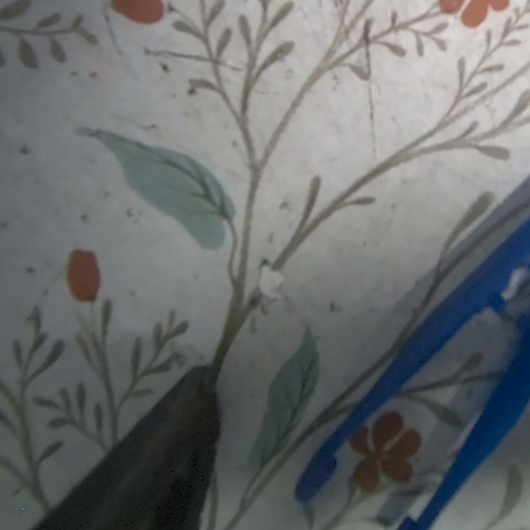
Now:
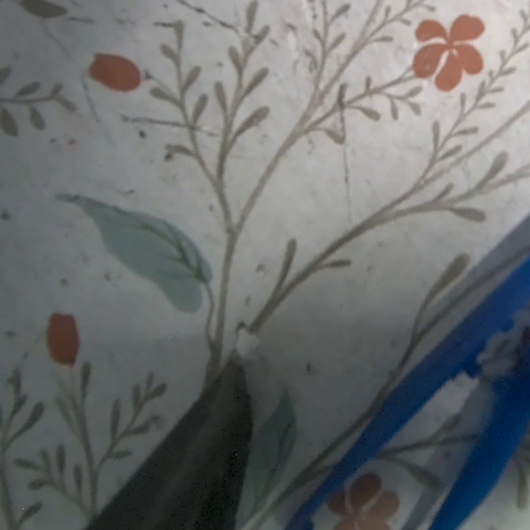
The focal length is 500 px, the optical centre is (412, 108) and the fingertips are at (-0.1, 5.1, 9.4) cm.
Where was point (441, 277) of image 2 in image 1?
[465, 216]
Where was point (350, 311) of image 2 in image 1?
[374, 249]
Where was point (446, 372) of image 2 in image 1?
[468, 311]
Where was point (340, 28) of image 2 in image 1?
out of view
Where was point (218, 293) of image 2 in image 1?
[241, 230]
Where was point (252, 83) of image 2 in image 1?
[276, 17]
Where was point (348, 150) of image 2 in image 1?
[373, 86]
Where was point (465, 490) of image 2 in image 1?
[487, 429]
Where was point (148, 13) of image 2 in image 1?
out of view
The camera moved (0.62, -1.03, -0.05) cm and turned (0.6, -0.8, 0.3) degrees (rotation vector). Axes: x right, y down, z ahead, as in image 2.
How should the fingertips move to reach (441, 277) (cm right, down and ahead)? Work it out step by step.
In image 1: (465, 216)
Lens distortion: small
Corrected for the turn = (465, 216) rotated by (-0.6, 0.8, -0.3) degrees = (473, 221)
Parallax in y = 221 − 277 = -56 px
Pixels from centre = 221 − 108 = 113 px
Depth = (focal length × move down − pixels from centre × move ahead) / parallax = (500 × (-1.03) − 113 × (-0.05)) / (-56) = (-515 − (-5.65)) / (-56) = -509.35 / (-56) = 9.1 cm
Right of the camera ≈ 0.5 cm
Down from the camera ≈ 2.9 cm
From the fingertips = (right, down, depth) − fingertips = (0.5, 2.9, 9.1) − (-0.1, 5.1, 9.4) = (0.6, -2.2, -0.3) cm
Between the fingers? no
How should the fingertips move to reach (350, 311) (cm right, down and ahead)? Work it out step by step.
In image 1: (374, 249)
Lens distortion: small
Corrected for the turn = (374, 249) rotated by (-0.6, 0.8, -0.3) degrees = (382, 255)
Parallax in y = 255 − 311 = -56 px
Pixels from centre = 255 − 108 = 147 px
Depth = (focal length × move down − pixels from centre × move ahead) / parallax = (500 × (-1.03) − 147 × (-0.05)) / (-56) = (-515 − (-7.35)) / (-56) = -507.65 / (-56) = 9.1 cm
Right of the camera ≈ -1.1 cm
Down from the camera ≈ 3.4 cm
From the fingertips = (right, down, depth) − fingertips = (-1.1, 3.4, 9.1) − (-0.1, 5.1, 9.4) = (-1.0, -1.7, -0.3) cm
Between the fingers? maybe
